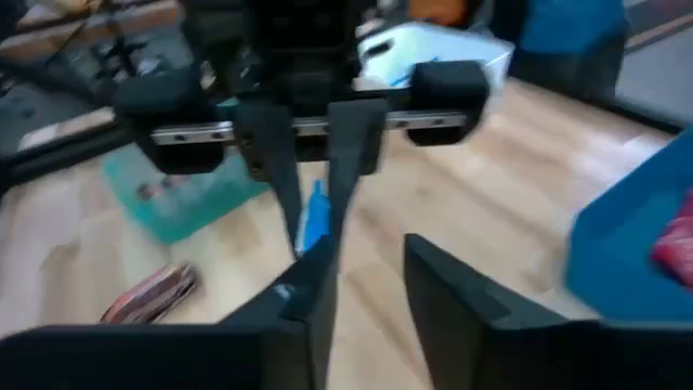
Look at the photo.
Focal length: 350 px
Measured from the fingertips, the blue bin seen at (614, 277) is 208 mm away.
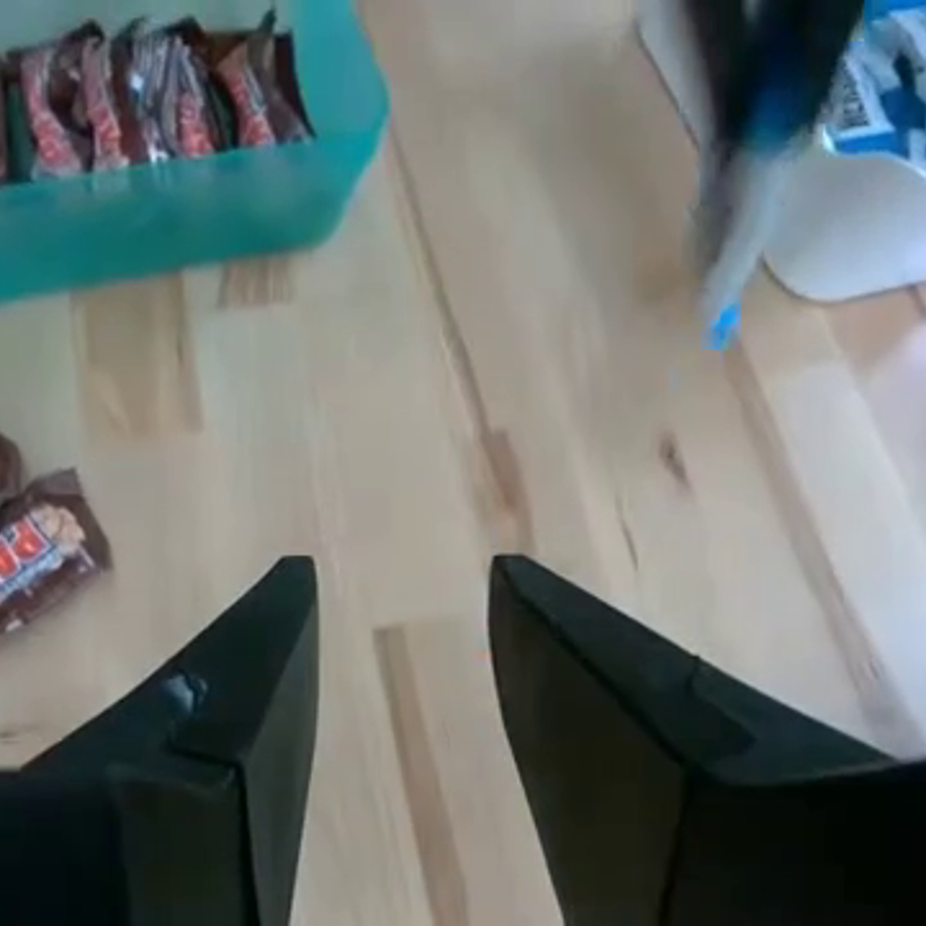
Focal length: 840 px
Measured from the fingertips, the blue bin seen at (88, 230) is 221 mm away.
